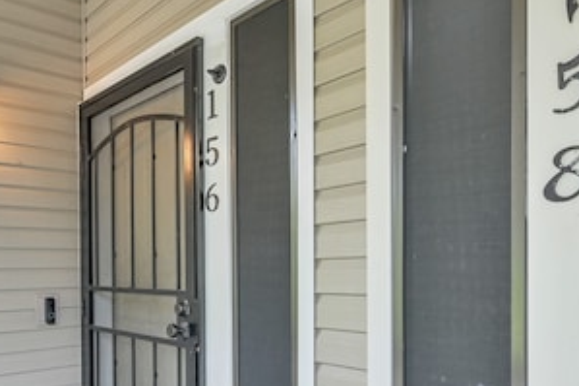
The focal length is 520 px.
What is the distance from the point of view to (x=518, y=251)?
4.08 ft

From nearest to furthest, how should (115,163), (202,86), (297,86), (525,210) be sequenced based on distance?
1. (525,210)
2. (297,86)
3. (202,86)
4. (115,163)

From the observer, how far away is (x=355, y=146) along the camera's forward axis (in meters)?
1.56

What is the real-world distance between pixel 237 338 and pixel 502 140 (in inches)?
40.6

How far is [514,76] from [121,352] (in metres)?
1.97

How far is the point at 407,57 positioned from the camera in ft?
4.87

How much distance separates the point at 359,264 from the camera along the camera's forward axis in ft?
4.97

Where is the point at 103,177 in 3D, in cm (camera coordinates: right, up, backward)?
(-94, 8, -254)

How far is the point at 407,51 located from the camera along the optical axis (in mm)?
1485

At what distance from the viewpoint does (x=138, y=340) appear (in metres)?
2.26

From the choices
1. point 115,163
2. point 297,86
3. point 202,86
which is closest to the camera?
point 297,86

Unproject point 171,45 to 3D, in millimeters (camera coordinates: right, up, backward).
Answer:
(-501, 595, -2191)

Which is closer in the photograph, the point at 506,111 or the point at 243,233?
the point at 506,111

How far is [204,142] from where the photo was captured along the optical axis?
1.99 m

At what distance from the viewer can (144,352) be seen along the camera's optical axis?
2.25 m

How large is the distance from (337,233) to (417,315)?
0.33 metres

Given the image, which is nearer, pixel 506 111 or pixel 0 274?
pixel 506 111

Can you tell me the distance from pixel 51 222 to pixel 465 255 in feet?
6.70

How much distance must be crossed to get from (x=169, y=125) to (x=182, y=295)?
0.73 m

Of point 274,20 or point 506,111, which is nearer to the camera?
point 506,111

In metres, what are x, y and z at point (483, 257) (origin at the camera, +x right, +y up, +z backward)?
(0.43, -0.16, -1.31)

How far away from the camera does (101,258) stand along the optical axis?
2.52 meters

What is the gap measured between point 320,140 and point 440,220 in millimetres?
439
